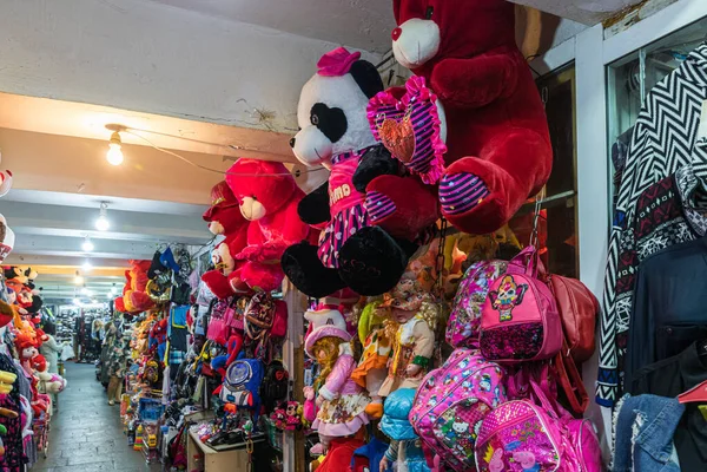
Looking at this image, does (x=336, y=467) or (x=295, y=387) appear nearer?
(x=336, y=467)

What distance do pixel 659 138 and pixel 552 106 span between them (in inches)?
21.1

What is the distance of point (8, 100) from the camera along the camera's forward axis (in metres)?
2.02

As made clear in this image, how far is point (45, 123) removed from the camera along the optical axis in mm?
2266

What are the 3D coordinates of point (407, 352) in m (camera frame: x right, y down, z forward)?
(0.17, 0.36, 1.79)

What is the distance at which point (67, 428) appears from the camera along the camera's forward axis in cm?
809

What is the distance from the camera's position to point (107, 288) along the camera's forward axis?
16.5m

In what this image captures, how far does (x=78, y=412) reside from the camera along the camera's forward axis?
958cm

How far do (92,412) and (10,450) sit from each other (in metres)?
7.86

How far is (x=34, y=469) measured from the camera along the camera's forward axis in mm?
5898

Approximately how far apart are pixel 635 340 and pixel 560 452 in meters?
0.27

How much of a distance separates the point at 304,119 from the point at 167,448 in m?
4.22

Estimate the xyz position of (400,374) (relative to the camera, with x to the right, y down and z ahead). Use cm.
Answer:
(15, 43, 180)

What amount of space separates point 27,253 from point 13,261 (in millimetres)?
1552

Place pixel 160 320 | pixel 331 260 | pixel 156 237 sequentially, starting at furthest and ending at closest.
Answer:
pixel 160 320
pixel 156 237
pixel 331 260

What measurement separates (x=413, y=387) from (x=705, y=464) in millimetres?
886

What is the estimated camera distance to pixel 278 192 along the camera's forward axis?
9.58ft

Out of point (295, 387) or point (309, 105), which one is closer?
point (309, 105)

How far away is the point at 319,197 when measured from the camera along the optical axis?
225cm

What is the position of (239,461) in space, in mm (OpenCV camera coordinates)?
(-747, 1483, 3770)

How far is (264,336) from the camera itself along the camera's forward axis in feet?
11.4

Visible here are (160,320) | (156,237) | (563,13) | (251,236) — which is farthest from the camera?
(160,320)

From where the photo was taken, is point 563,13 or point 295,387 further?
point 295,387
